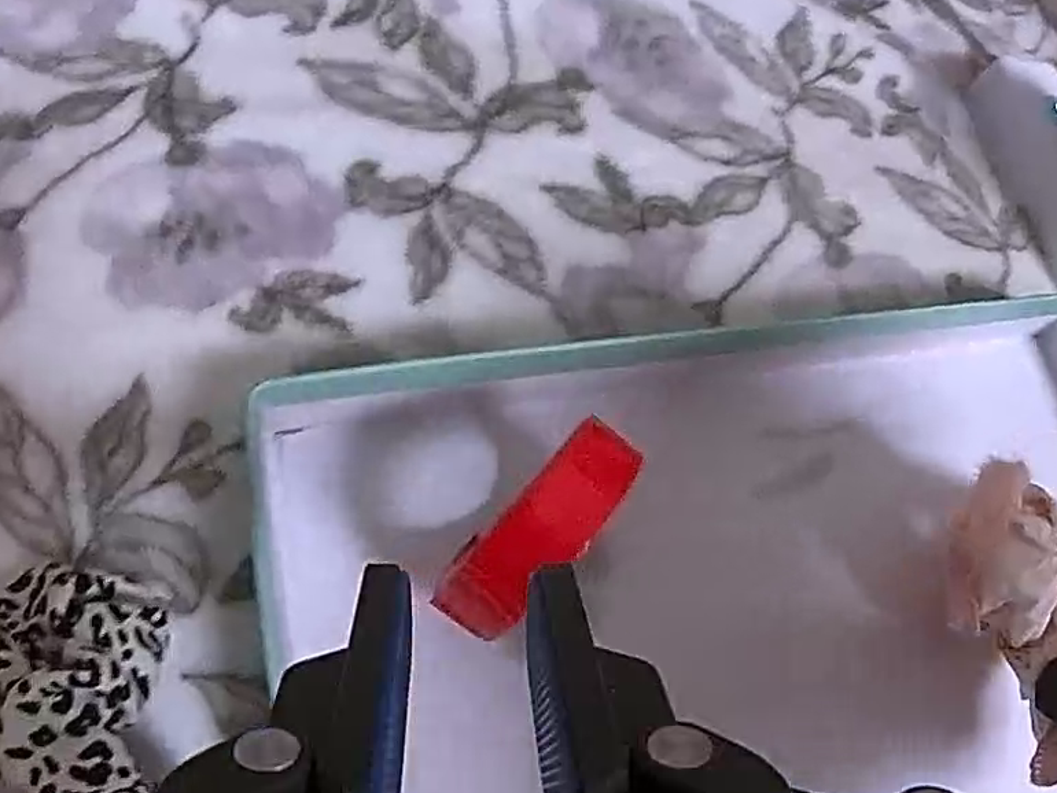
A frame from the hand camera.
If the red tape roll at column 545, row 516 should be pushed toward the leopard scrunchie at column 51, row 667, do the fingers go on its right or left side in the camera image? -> Right.
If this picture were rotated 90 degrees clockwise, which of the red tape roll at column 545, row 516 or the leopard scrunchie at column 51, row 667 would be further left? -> The leopard scrunchie.
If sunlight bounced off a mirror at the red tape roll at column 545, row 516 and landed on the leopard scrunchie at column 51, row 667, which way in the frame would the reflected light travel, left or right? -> Left.
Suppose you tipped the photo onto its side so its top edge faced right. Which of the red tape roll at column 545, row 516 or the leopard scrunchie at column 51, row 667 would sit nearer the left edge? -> The leopard scrunchie.
